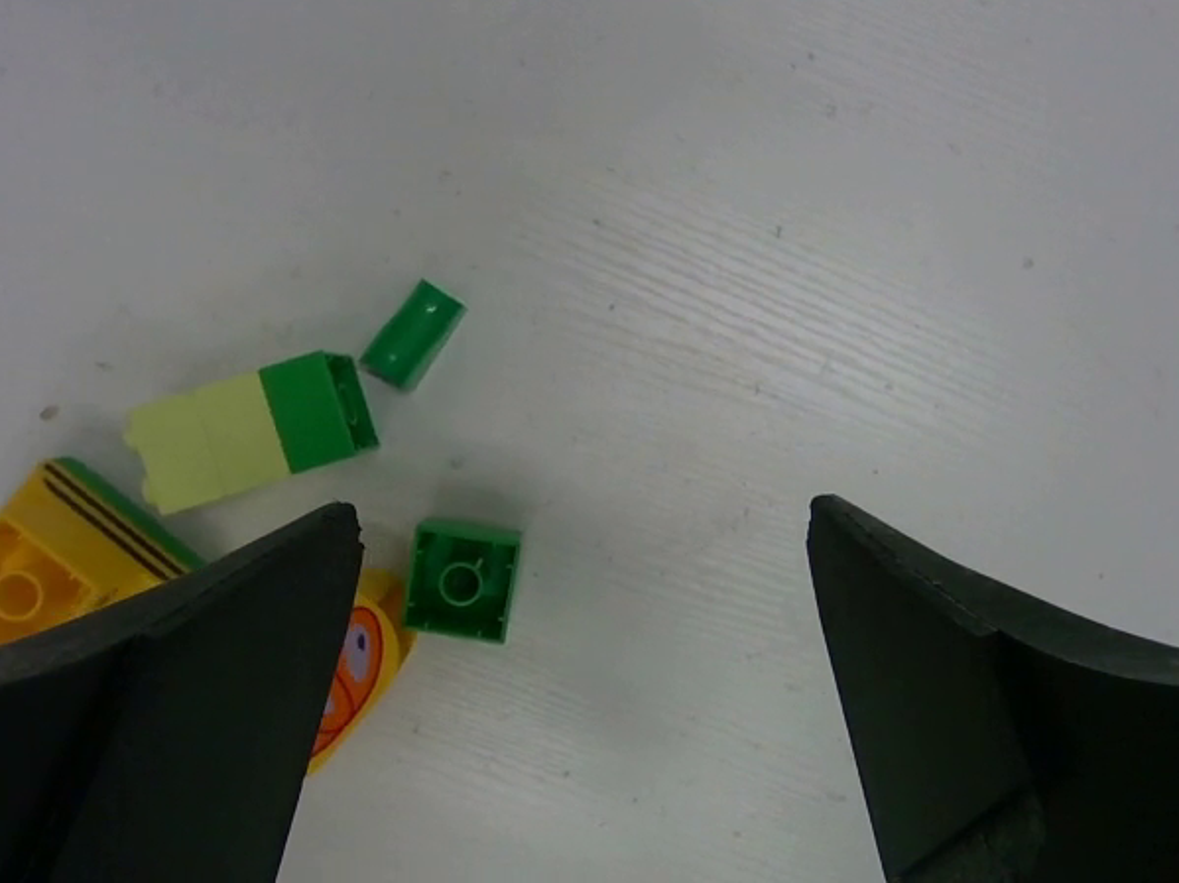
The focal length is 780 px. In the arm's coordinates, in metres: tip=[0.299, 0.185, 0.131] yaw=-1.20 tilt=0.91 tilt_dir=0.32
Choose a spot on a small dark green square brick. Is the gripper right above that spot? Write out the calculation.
Small dark green square brick: pixel (463, 569)
Spot straight below the gripper: (574, 485)
Gap right in the picture ~ -0.034 m
Gap up in the picture ~ -0.024 m
Picture right, in the arm's axes = (cos(yaw), sin(yaw)) = (cos(-1.20), sin(-1.20)) = (0.362, -0.932)
Picture up, in the arm's axes = (-sin(yaw), cos(yaw)) = (0.932, 0.362)
Move = gap right * picture right + gap up * picture up = -0.034 * (0.362, -0.932) + (-0.024) * (0.932, 0.362) = (-0.035, 0.023) m
Target = tip + move = (0.299, 0.185) + (-0.035, 0.023) = (0.264, 0.208) m
Length of the move = sqrt((-0.035)**2 + 0.023**2) = 0.042 m
Lined up (within 0.02 m)? 0.042 >= 0.02, so no
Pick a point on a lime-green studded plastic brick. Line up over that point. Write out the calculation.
Lime-green studded plastic brick: pixel (223, 439)
Spot straight below the gripper: (574, 485)
Gap right in the picture ~ -0.100 m
Gap up in the picture ~ 0.016 m
Picture right, in the arm's axes = (cos(yaw), sin(yaw)) = (cos(-1.20), sin(-1.20)) = (0.362, -0.932)
Picture up, in the arm's axes = (-sin(yaw), cos(yaw)) = (0.932, 0.362)
Move = gap right * picture right + gap up * picture up = -0.100 * (0.362, -0.932) + 0.016 * (0.932, 0.362) = (-0.021, 0.099) m
Target = tip + move = (0.299, 0.185) + (-0.021, 0.099) = (0.278, 0.284) m
Length of the move = sqrt((-0.021)**2 + 0.099**2) = 0.101 m
Lined up before moving (within 0.02 m)? 0.101 >= 0.02, so no
